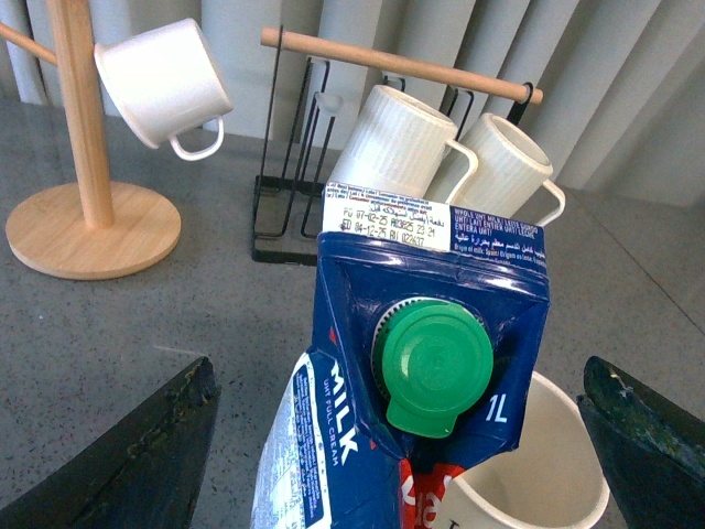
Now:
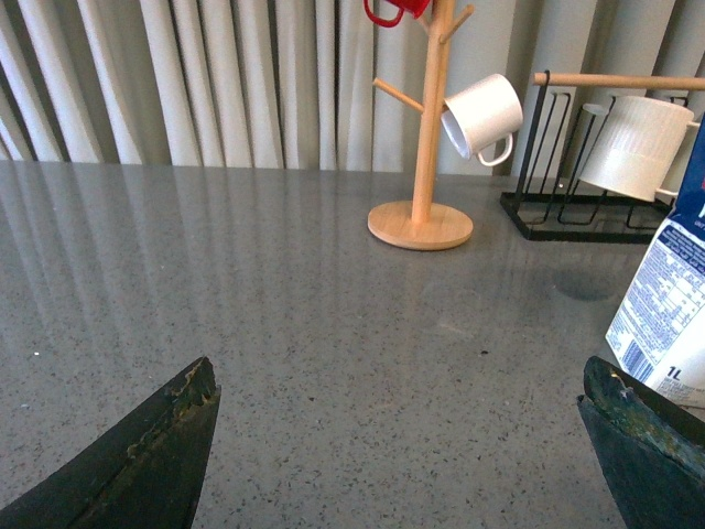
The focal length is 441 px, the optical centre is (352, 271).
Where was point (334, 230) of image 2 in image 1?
out of view
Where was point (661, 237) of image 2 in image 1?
[294, 381]
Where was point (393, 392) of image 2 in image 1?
out of view
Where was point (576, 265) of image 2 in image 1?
[297, 309]
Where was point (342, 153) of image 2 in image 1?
[50, 80]
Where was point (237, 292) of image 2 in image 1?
out of view
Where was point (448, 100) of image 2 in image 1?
[100, 54]
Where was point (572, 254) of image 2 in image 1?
[301, 288]
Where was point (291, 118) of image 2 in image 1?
out of view
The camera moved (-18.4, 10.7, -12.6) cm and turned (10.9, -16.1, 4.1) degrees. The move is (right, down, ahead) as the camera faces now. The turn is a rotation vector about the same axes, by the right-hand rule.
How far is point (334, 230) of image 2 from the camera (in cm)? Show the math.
In image 1: out of view, so can't triangulate
Depth by eye ≈ 53.0 cm
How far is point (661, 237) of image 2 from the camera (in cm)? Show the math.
In image 1: (294, 381)
Lens distortion: small
Without the rotation = (294, 381) rotated by (-10.9, 16.1, -4.1) degrees = (431, 477)
Disparity in y = 477 - 237 = 240 px
Pixels from centre = 477 - 271 = 206 px
Depth = (focal length × move down - pixels from centre × move ahead) / disparity = (441 × 10.7 - 206 × (-12.6)) / 240 = (4718.7 - (-2595.6)) / 240 = 7314.3 / 240 = 30.5 cm
